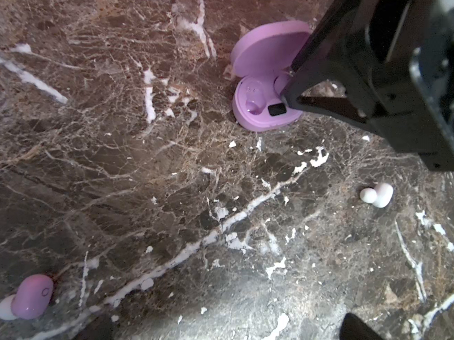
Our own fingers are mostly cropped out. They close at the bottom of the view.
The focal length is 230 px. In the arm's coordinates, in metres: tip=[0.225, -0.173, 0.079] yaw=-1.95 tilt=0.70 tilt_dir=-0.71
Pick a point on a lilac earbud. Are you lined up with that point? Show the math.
Lilac earbud: at (25, 305)
Where the gripper would land, going straight down: (194, 292)
Offset right in the picture ≈ -0.092 m
Offset up in the picture ≈ 0.002 m
Picture right, in the arm's axes = (cos(yaw), sin(yaw)) = (cos(-1.95), sin(-1.95)) = (-0.370, -0.929)
Picture up, in the arm's axes = (-sin(yaw), cos(yaw)) = (0.929, -0.370)
Move = offset right × picture right + offset up × picture up = -0.092 × (-0.370, -0.929) + 0.002 × (0.929, -0.370) = (0.036, 0.085) m
Target = tip + move = (0.225, -0.173) + (0.036, 0.085) = (0.261, -0.088) m
Distance to move = √(0.036² + 0.085²) = 0.092 m
Lined up (within 0.02 m)? 0.092 ≥ 0.02, so no
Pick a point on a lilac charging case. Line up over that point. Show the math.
Lilac charging case: at (264, 52)
Where the gripper would land, going straight down: (194, 292)
Offset right in the picture ≈ 0.037 m
Offset up in the picture ≈ 0.149 m
Picture right, in the arm's axes = (cos(yaw), sin(yaw)) = (cos(-1.95), sin(-1.95)) = (-0.370, -0.929)
Picture up, in the arm's axes = (-sin(yaw), cos(yaw)) = (0.929, -0.370)
Move = offset right × picture right + offset up × picture up = 0.037 × (-0.370, -0.929) + 0.149 × (0.929, -0.370) = (0.125, -0.090) m
Target = tip + move = (0.225, -0.173) + (0.125, -0.090) = (0.350, -0.263) m
Distance to move = √(0.125² + (-0.090)²) = 0.154 m
Lined up before the move (within 0.02 m)? 0.154 ≥ 0.02, so no
